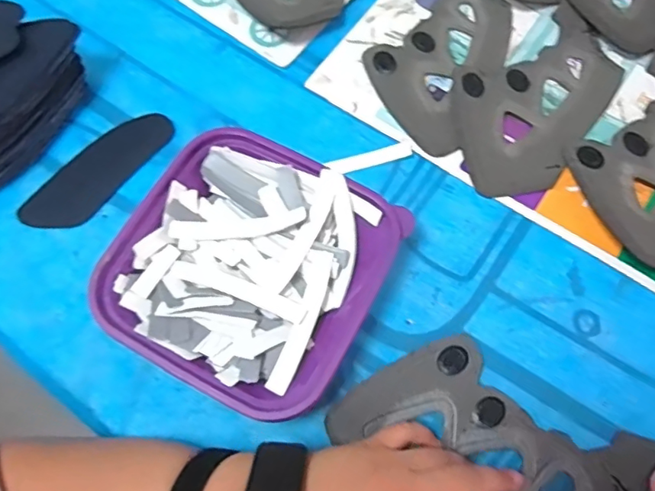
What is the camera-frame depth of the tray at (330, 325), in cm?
39.3
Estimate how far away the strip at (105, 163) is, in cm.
44.2
